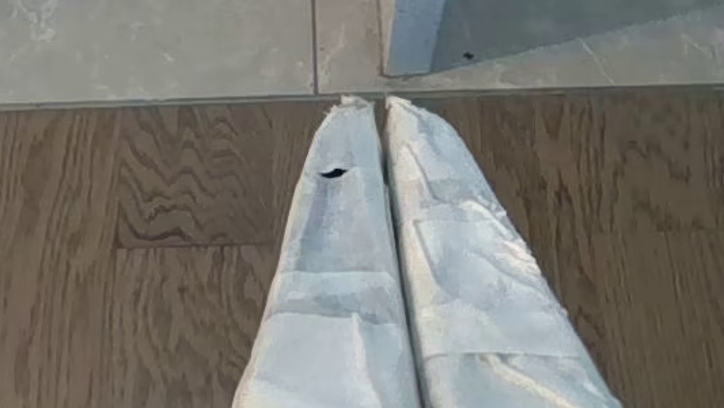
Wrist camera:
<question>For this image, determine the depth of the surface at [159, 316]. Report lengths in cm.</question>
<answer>About 70.0 centimeters.</answer>
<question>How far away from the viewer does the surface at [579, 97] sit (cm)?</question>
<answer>About 78.6 centimeters.</answer>
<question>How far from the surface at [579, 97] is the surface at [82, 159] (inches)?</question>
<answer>About 17.1 inches.</answer>
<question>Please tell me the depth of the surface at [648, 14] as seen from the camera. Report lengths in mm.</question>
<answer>About 819 millimeters.</answer>
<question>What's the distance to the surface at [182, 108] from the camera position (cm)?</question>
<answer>About 76.6 centimeters.</answer>
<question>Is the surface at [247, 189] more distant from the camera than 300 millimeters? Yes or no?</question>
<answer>Yes.</answer>
